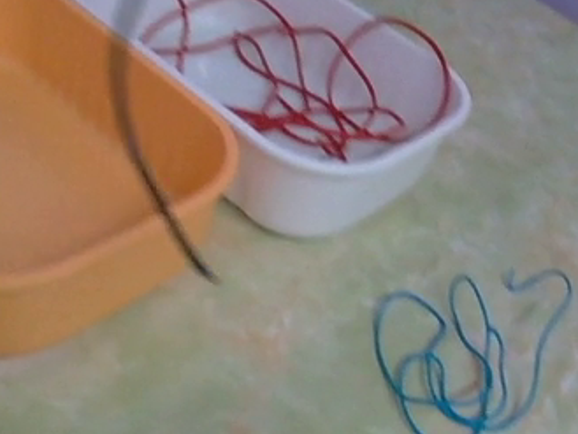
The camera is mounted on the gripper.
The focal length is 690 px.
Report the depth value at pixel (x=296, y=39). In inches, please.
19.5 in
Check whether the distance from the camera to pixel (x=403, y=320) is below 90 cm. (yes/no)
yes
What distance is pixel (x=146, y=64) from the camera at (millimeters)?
366 mm
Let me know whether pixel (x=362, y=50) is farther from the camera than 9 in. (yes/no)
yes
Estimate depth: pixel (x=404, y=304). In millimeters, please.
370 mm
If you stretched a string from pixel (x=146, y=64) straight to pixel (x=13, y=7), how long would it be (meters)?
0.115 m
